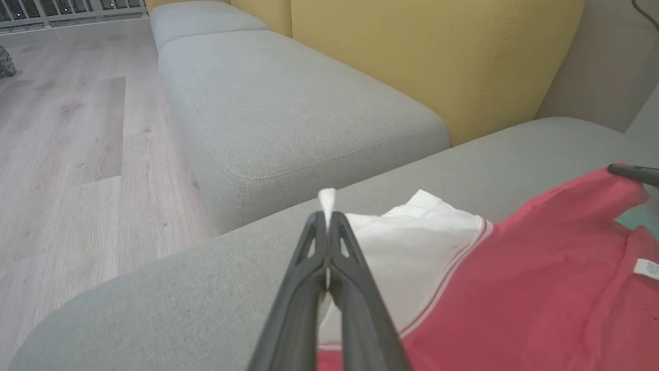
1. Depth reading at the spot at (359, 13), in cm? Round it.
Estimated at 95 centimetres.
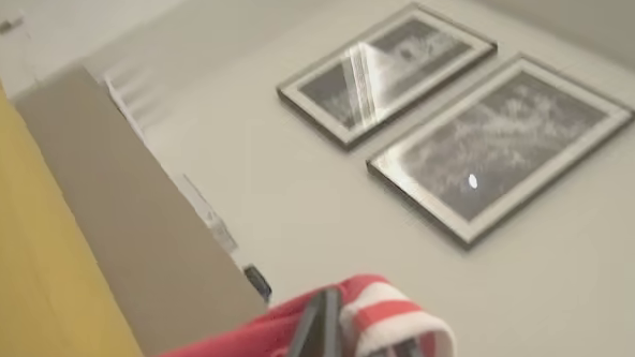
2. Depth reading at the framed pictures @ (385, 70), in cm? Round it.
Estimated at 180 centimetres.
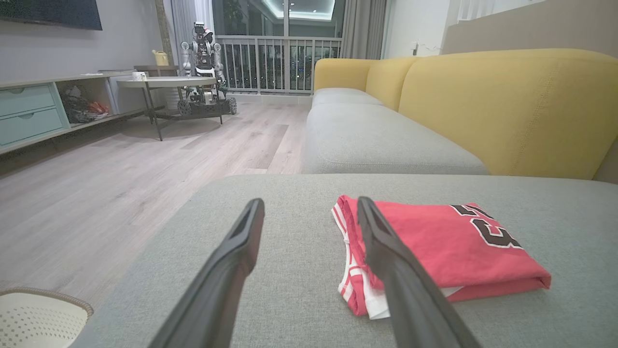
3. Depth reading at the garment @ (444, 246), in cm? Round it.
Estimated at 25 centimetres.
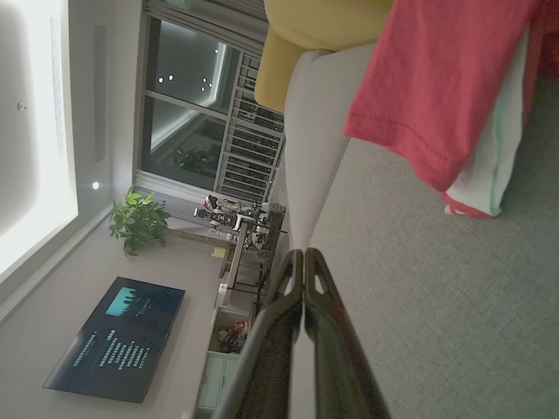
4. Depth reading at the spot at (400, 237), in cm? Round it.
Estimated at 22 centimetres.
